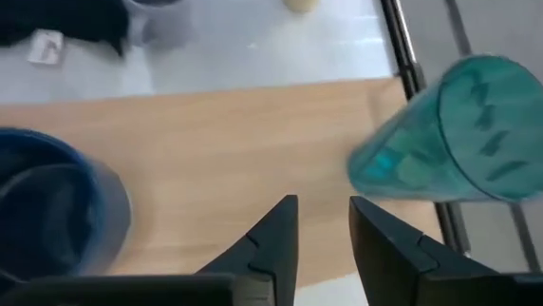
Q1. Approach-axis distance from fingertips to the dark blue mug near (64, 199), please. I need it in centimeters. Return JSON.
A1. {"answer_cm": 14.3}

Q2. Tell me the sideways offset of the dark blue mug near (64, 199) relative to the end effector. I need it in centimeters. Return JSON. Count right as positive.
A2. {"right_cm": -22.1}

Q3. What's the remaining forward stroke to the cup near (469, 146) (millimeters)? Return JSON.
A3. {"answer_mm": 124}

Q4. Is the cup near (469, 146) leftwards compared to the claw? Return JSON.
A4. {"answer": false}

